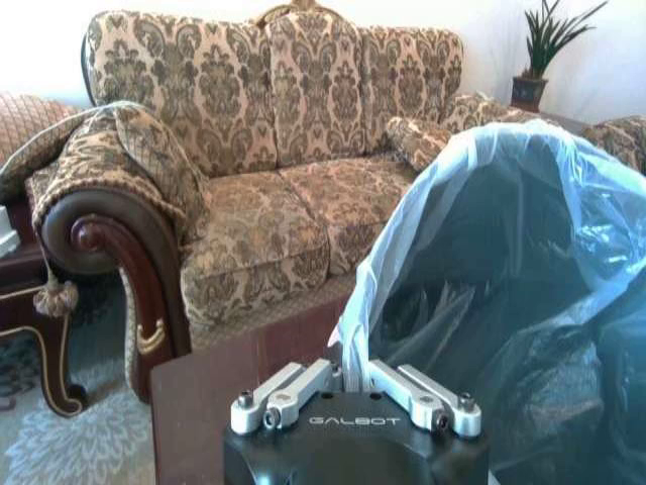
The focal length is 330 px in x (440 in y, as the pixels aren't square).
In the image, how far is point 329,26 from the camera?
1.677 meters

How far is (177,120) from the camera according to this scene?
141.7 centimetres

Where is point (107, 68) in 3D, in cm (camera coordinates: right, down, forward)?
(-86.0, -51.9, 127.8)

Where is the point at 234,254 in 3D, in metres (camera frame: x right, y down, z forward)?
(-0.312, 0.022, 1.108)

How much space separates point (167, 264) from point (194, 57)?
75.6cm

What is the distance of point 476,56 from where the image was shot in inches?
98.85

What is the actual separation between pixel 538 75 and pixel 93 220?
9.781 ft

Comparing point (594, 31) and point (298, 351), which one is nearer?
point (298, 351)

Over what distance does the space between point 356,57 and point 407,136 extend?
42.7cm

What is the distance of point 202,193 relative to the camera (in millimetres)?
1237

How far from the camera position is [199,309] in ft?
3.518

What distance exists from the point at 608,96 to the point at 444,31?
174.3 centimetres

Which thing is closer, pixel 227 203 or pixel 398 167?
pixel 227 203

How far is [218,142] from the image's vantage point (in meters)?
1.509

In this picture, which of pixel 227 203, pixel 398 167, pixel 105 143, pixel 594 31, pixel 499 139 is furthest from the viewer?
pixel 594 31

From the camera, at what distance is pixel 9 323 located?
964mm

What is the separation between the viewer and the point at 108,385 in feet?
4.006

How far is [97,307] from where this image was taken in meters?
1.451

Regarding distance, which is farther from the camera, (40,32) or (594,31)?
(594,31)

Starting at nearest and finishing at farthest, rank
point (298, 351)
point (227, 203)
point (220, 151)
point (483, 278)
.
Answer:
point (483, 278), point (298, 351), point (227, 203), point (220, 151)

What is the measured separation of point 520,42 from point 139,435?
322.1 centimetres

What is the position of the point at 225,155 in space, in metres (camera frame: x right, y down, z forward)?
(-0.474, -0.315, 1.531)

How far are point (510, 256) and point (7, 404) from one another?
63.93 inches
